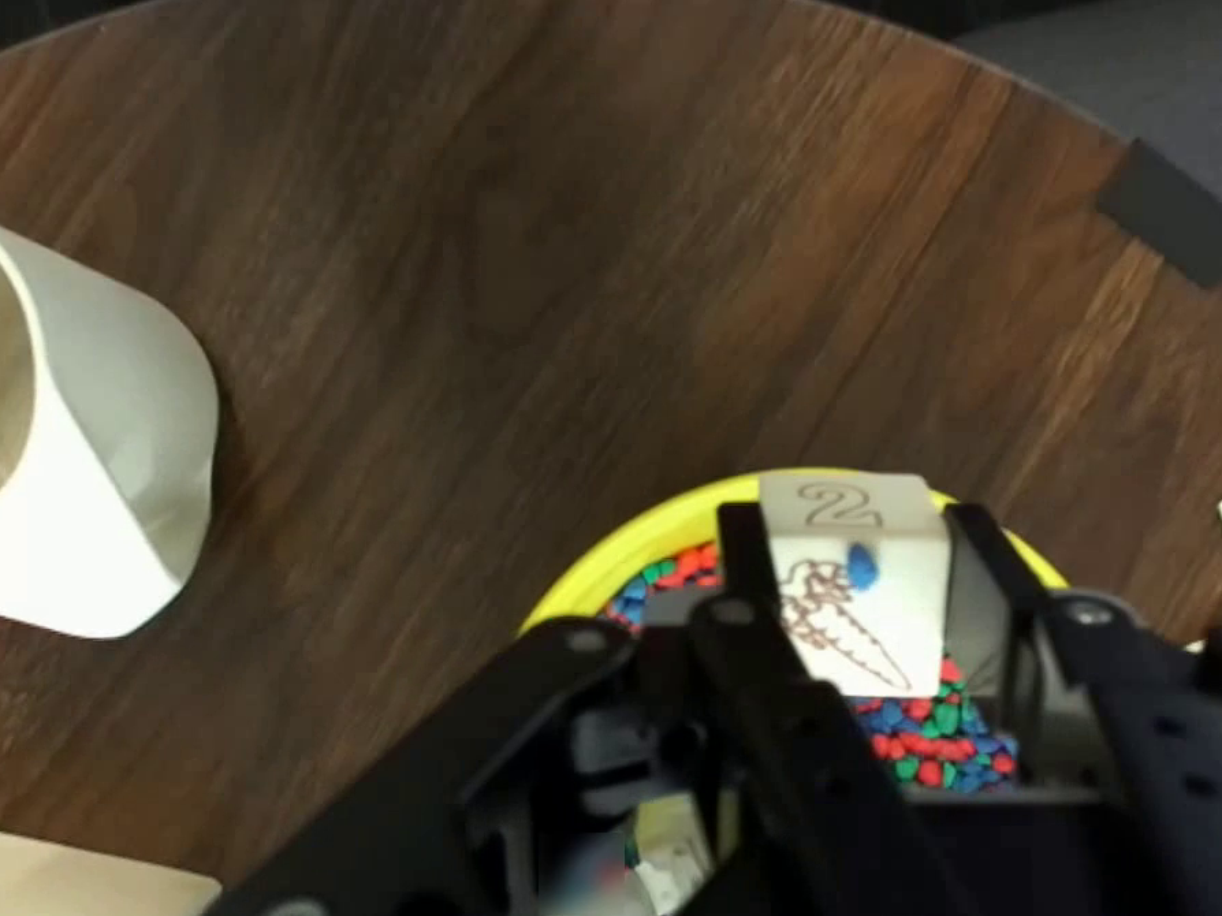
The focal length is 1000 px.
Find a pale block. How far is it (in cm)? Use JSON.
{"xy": [853, 521], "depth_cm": 16.3}
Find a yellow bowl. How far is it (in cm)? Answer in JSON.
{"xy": [670, 528], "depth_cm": 26.0}
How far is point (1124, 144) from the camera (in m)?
0.333
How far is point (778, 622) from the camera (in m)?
0.128
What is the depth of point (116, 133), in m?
0.312
